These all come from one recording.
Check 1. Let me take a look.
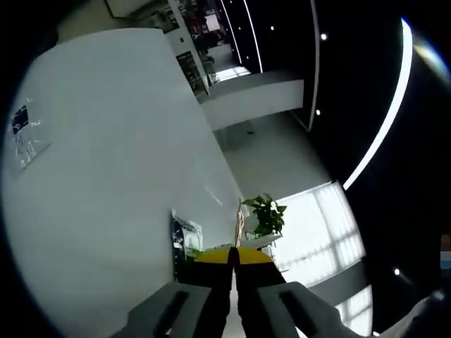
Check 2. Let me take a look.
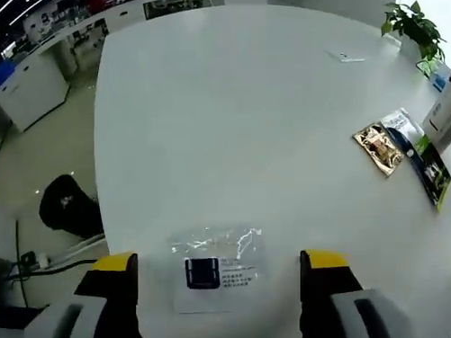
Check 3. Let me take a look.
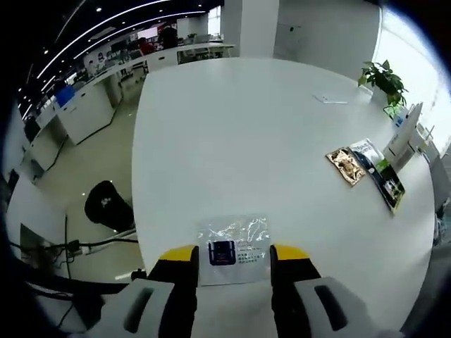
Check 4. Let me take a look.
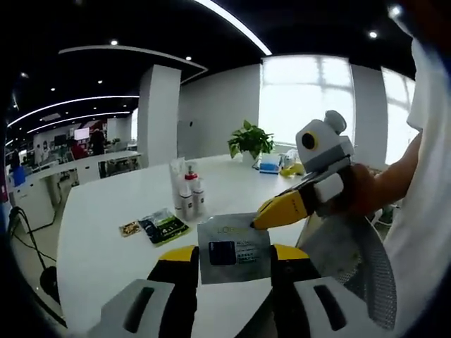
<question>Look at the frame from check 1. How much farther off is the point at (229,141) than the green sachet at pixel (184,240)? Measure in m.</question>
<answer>3.17 m.</answer>
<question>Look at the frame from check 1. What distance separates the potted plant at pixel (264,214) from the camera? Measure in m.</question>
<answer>1.14 m.</answer>
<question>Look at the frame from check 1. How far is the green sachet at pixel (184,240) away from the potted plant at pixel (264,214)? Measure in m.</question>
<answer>0.97 m.</answer>
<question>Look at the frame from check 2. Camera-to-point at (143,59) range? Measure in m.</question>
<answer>0.27 m.</answer>
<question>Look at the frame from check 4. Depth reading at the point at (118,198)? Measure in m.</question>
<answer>0.51 m.</answer>
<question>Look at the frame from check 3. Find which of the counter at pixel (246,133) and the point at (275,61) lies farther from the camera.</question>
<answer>The point at (275,61).</answer>
